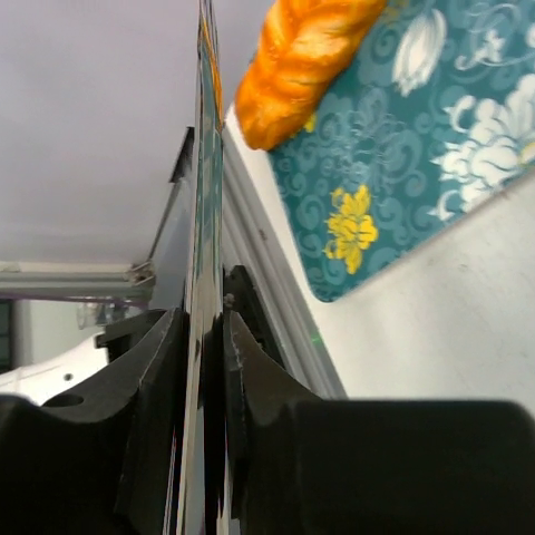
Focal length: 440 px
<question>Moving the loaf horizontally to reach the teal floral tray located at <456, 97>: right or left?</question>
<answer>Right</answer>
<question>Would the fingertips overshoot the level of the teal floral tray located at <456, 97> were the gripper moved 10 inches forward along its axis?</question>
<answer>Yes</answer>
